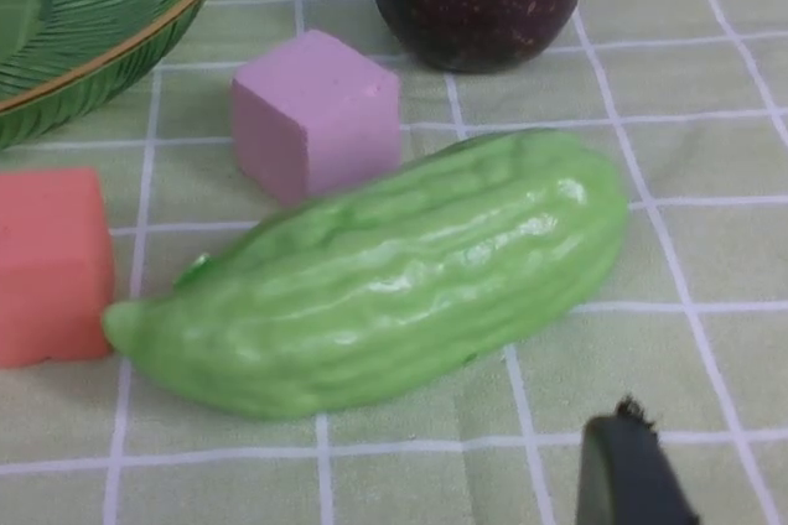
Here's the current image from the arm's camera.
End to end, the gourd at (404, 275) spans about 0.12 m.
